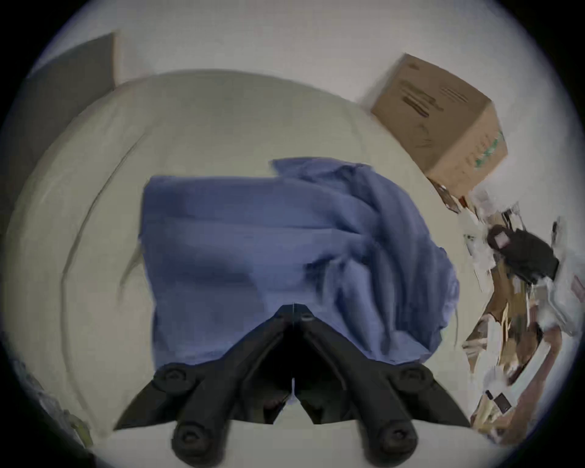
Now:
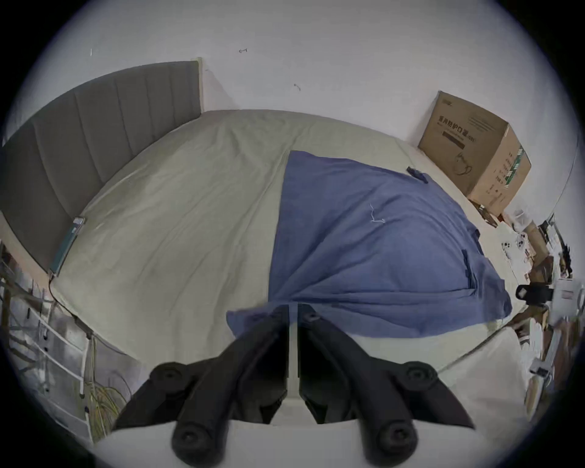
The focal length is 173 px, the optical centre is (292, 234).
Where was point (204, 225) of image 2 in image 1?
out of view
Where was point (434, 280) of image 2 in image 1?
hidden
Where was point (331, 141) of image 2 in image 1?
[236, 98]
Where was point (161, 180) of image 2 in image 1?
out of view
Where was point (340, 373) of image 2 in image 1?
on the gripper
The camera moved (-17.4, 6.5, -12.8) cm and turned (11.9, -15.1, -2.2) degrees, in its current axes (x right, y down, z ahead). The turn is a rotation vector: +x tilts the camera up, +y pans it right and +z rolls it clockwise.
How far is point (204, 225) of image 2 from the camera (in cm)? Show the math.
Match in image 1: out of view, so can't triangulate
Depth by eye ≈ 25.1 cm
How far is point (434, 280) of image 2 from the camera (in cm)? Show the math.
Match in image 1: hidden, so can't triangulate
Depth by eye ≈ 22.6 cm
